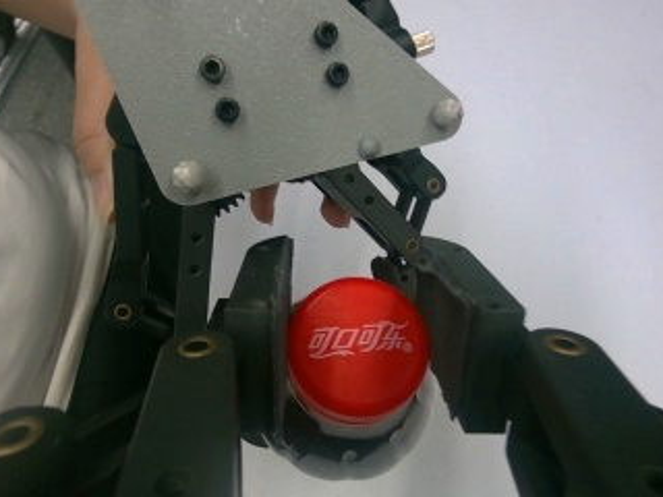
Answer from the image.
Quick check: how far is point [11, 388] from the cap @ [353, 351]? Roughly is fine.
They're about 0.28 meters apart.
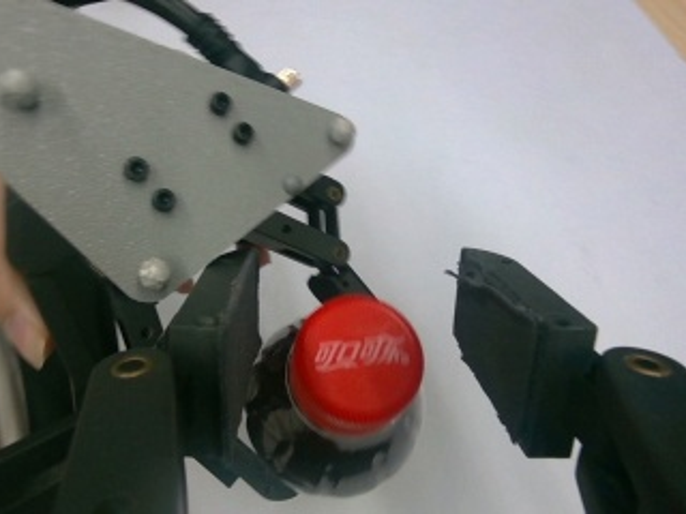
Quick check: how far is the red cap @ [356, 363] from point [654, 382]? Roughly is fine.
They're about 0.05 meters apart.
